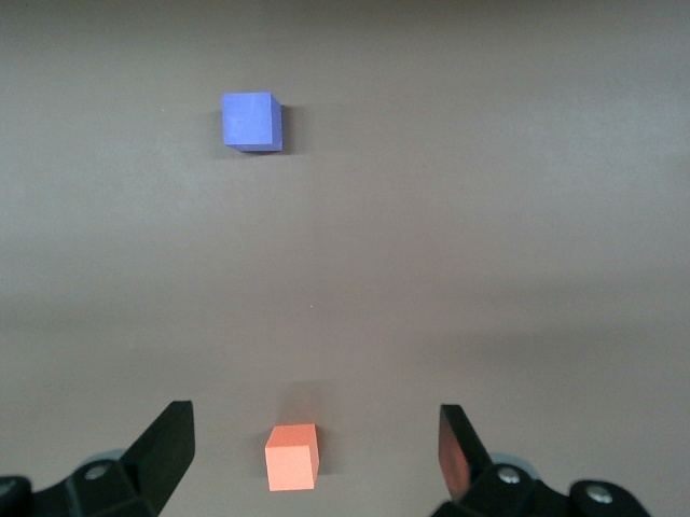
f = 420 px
Relative to the hand, does the orange block fall on the left or right?
(a) left
(b) right
(a) left

At what distance from the camera does the orange block appear?
(a) 79 centimetres
(b) 55 centimetres
(c) 113 centimetres
(b) 55 centimetres

